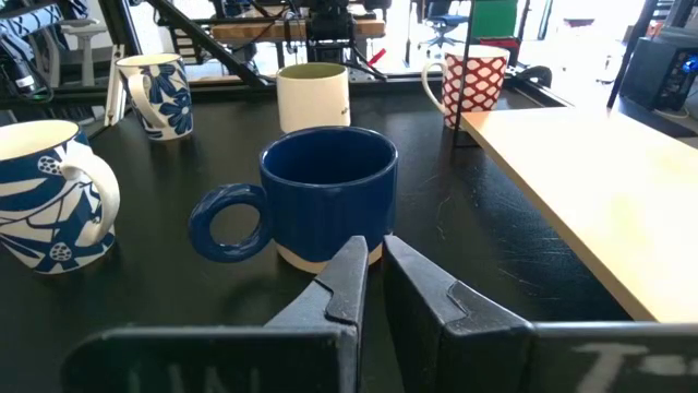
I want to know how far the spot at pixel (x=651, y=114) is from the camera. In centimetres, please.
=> 315cm
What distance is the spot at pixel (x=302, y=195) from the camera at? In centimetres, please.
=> 24cm
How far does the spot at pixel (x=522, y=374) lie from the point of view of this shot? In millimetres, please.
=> 40mm
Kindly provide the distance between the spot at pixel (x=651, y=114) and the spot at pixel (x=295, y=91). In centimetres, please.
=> 392cm
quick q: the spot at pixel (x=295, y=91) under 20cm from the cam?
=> Nope
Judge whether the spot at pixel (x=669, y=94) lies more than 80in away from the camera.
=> Yep
